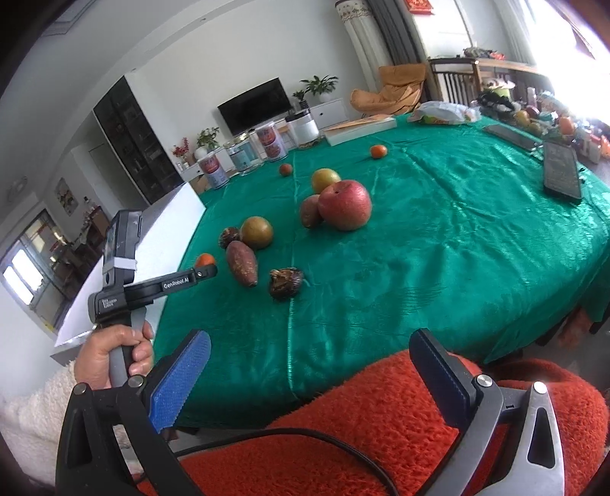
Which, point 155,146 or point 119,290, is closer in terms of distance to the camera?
point 119,290

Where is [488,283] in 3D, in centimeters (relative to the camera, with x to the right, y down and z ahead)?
(17.1, 2.0, 17.4)

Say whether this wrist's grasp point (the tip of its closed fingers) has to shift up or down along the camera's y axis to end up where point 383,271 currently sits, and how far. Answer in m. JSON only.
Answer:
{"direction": "up", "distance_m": 0.027}

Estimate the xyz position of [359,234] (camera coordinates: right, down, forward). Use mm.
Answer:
(64, -35, 291)

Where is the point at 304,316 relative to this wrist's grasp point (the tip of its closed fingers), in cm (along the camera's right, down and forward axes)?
(-0.5, 1.8, 10.4)

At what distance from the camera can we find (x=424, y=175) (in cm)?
33.4

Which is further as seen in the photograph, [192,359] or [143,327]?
[143,327]

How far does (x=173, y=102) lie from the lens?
7.298 ft

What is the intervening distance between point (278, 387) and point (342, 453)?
0.357 feet

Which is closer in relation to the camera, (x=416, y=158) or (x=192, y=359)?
(x=192, y=359)

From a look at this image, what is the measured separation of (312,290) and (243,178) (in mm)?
559

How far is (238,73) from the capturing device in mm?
2164

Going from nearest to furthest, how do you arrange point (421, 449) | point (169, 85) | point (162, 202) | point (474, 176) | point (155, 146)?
point (421, 449)
point (474, 176)
point (162, 202)
point (169, 85)
point (155, 146)

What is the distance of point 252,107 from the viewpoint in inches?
97.05

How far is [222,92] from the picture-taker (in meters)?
2.301

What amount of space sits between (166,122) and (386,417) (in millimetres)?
3653

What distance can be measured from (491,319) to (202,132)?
343.3 centimetres

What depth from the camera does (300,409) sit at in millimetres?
140

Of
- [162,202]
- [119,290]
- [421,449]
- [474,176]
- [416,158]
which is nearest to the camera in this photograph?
[421,449]

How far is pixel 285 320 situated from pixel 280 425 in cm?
12.0

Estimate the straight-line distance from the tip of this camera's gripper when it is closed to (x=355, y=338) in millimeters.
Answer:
83

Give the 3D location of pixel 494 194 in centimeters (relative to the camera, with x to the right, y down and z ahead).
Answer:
(26.2, -9.6, 24.4)

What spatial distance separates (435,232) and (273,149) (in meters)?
0.570

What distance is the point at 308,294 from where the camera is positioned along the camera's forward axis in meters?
0.252

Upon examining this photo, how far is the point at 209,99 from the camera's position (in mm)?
2331

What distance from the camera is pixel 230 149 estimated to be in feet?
2.129

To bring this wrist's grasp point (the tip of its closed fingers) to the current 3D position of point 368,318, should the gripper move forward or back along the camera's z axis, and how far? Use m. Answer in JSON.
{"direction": "forward", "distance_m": 0.076}
